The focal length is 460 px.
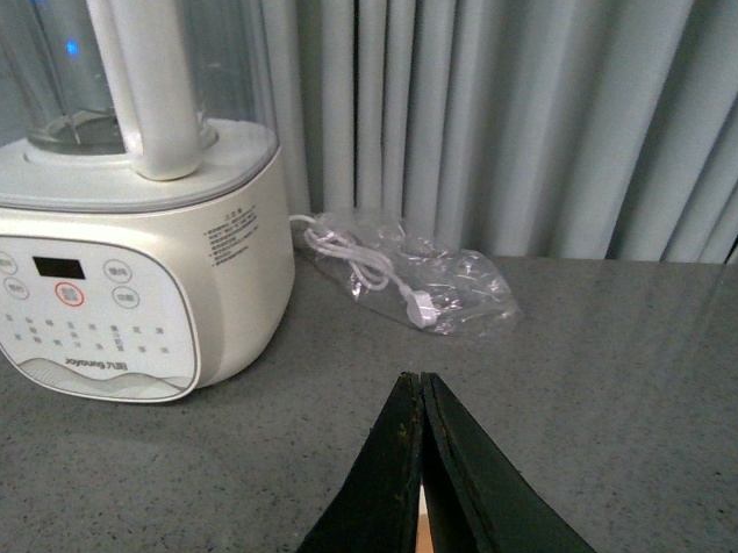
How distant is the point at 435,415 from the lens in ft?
0.269

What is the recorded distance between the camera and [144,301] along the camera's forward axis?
11.08 inches

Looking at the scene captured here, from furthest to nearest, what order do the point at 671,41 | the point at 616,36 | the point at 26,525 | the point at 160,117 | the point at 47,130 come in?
the point at 616,36
the point at 671,41
the point at 47,130
the point at 26,525
the point at 160,117

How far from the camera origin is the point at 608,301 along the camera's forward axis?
49.2 centimetres

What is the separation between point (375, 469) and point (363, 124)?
466 millimetres

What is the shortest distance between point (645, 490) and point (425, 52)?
0.408m

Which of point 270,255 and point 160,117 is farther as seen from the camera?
point 270,255

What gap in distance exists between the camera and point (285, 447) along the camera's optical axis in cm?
32.6

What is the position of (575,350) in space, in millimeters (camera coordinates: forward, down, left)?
(423, 68, -190)

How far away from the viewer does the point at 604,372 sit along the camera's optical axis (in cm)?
39.8

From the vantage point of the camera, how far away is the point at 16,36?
0.281 m

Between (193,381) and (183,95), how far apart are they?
7.26 inches

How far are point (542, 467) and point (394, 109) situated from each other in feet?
1.180

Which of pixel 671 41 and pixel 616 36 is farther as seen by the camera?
pixel 616 36

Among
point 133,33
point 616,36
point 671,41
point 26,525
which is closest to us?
point 133,33

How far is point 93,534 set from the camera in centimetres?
27.1

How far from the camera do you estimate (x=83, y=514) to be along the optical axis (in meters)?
0.282

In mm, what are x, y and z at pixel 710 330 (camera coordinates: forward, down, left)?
(452, 54, -338)

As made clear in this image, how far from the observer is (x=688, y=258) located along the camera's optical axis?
575 millimetres

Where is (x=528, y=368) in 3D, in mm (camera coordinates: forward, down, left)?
(400, 80, -138)

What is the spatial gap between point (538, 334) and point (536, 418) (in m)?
0.111

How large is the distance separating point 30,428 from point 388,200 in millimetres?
398

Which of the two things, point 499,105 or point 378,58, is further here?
point 499,105
